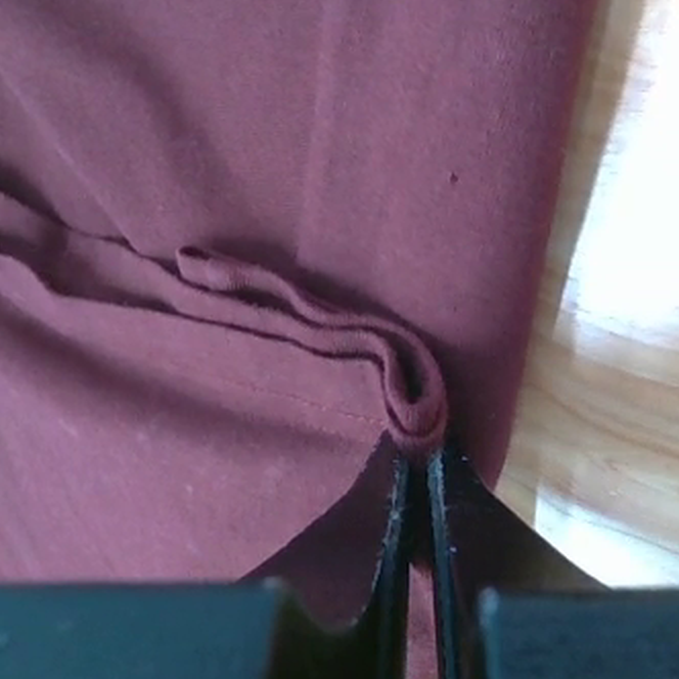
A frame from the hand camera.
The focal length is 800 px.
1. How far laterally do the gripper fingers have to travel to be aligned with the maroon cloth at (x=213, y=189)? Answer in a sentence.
The side offset from the fingertips to the maroon cloth works out to 45 mm left.
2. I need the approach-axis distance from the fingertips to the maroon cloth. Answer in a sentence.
The approach-axis offset between the TCP and the maroon cloth is 54 mm.
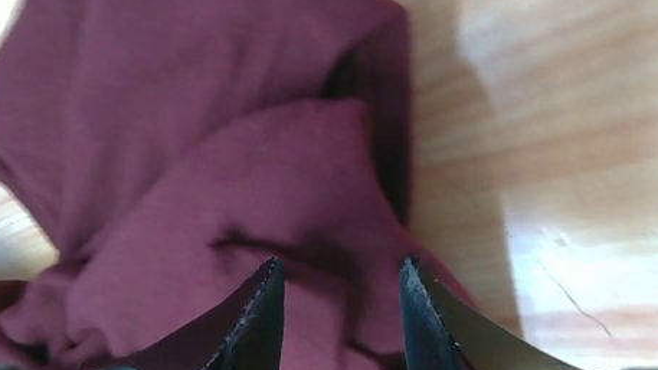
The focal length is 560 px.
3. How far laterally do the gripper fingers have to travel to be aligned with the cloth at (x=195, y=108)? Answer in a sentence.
The side offset from the fingertips to the cloth works out to 50 mm left.
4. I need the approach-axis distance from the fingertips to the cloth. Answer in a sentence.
The approach-axis offset between the TCP and the cloth is 65 mm.
